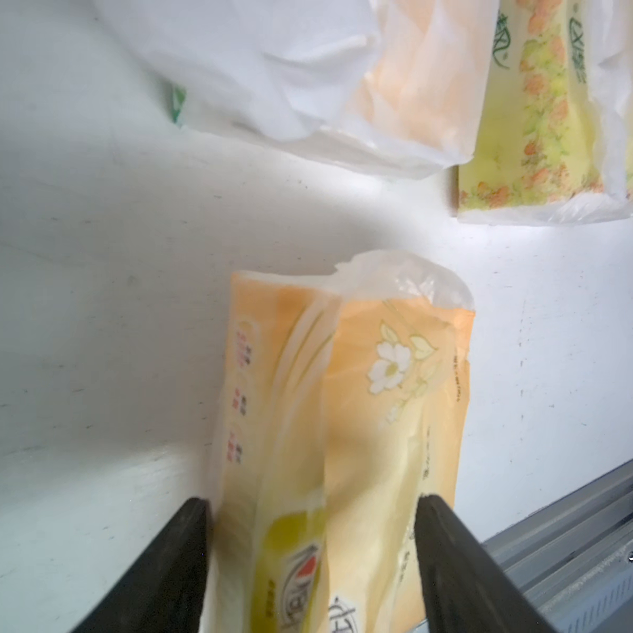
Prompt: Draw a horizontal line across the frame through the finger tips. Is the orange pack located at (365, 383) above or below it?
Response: Above

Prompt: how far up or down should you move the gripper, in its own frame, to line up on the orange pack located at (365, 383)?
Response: 1.2 inches up

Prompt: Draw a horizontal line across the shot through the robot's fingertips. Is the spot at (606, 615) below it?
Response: Yes

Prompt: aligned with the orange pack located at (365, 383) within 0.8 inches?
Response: No

